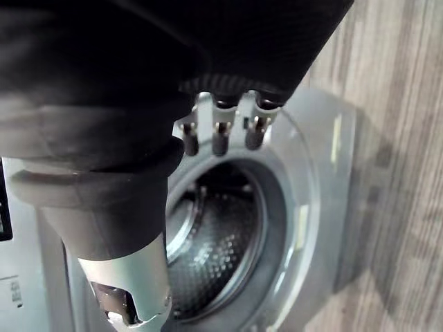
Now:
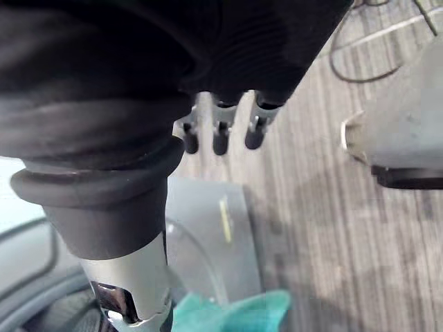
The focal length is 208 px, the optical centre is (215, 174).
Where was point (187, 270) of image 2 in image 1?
[289, 186]
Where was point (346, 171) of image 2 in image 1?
out of view
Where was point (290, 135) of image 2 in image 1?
[421, 66]
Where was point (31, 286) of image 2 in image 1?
[195, 162]
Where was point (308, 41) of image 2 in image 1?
on the gripper
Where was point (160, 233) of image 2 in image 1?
on the gripper
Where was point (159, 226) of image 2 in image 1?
on the gripper
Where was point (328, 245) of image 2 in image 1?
[427, 197]
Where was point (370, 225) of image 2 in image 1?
out of view
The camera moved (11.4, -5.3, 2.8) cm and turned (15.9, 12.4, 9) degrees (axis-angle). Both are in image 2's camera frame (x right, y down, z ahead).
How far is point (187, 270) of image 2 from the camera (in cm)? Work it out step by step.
Match in image 1: (289, 186)
Lens distortion: small
Corrected for the turn = (289, 186) rotated by (-15.9, -12.4, -9) degrees = (249, 236)
Parallax in x = 249 - 187 = 62 px
Pixels from centre = 249 - 215 = 34 px
Depth = (focal length · move right - pixels from centre · move ahead) / parallax = (208 · 11.4 - 34 · 2.8) / 62 = (2371.2 - 95.2) / 62 = 2276 / 62 = 36.7 cm
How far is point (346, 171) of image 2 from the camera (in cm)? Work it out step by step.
Match in image 1: out of view, so can't triangulate
Depth ≈ 50.4 cm
